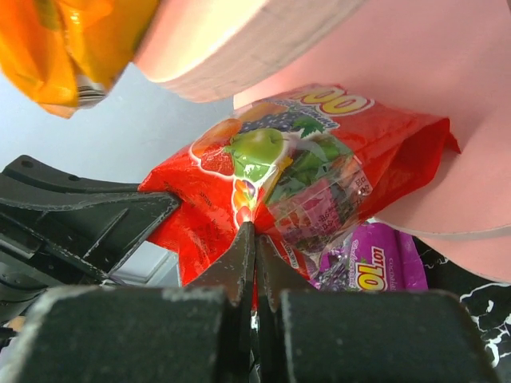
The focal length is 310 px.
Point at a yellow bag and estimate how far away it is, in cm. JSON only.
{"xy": [66, 49], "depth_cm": 13.3}
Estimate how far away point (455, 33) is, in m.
0.211
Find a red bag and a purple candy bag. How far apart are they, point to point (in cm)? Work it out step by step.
Red bag: at (306, 163), depth ~ 14.5 cm
Purple candy bag: at (377, 259), depth ~ 33.8 cm
Difference in the image plane ~ 13.6 cm
Depth difference = 33.8 - 14.5 = 19.3 cm
Total distance = sqrt(difference in the image plane**2 + depth difference**2) = sqrt(13.6**2 + 19.3**2) = 23.6 cm
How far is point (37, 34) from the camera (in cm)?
12.5
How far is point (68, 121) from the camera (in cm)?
53.4
